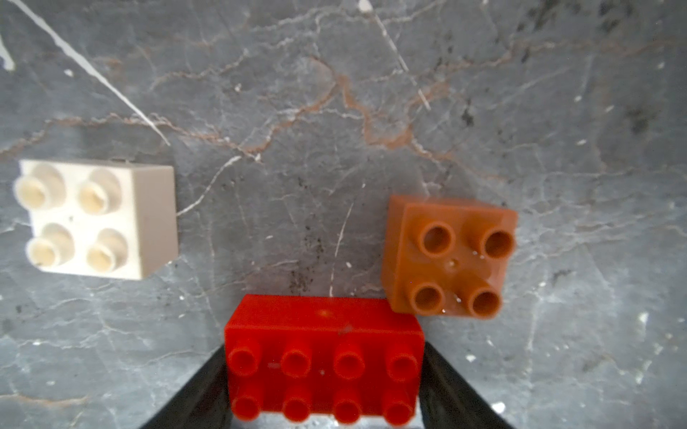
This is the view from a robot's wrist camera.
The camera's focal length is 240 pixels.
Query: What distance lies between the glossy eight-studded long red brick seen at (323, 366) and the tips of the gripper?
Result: 1.8 cm
